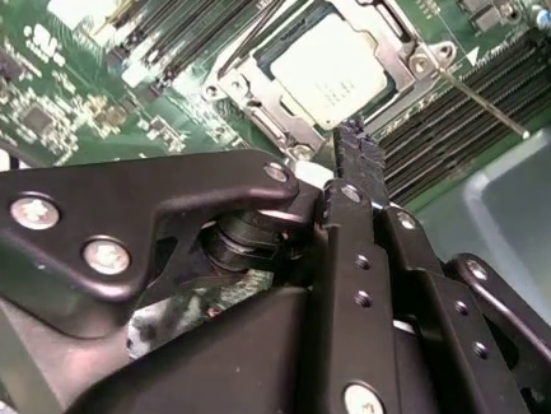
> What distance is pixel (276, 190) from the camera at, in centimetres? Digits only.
11.2
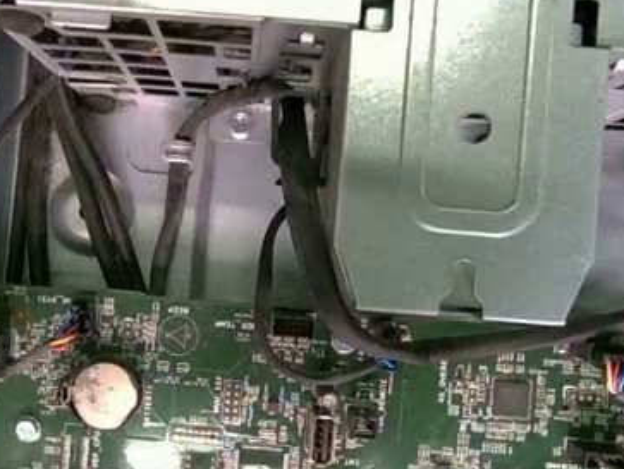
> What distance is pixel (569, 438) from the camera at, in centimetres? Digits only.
21.8
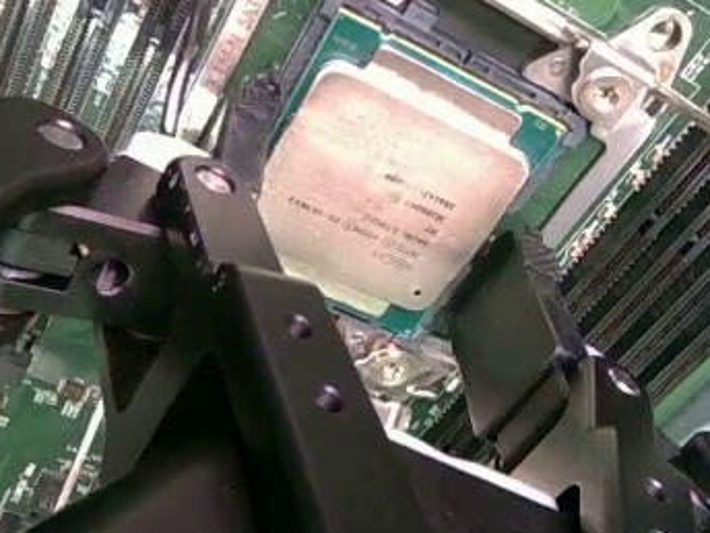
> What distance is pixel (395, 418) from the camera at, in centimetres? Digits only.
17.9
